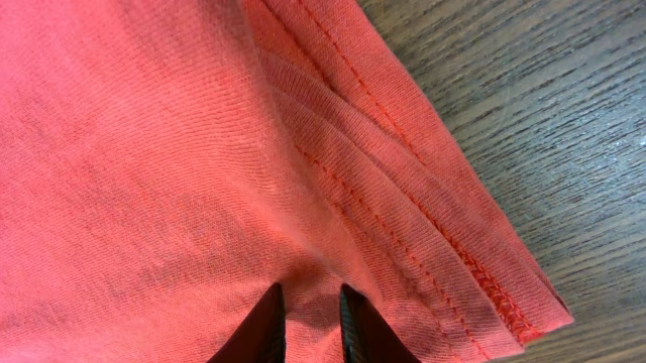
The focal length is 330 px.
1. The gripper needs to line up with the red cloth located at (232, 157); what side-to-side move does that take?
Left 21 mm
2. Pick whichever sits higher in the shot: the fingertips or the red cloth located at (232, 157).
The red cloth located at (232, 157)
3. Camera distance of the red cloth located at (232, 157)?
About 80 mm
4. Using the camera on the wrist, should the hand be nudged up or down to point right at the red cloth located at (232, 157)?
Up
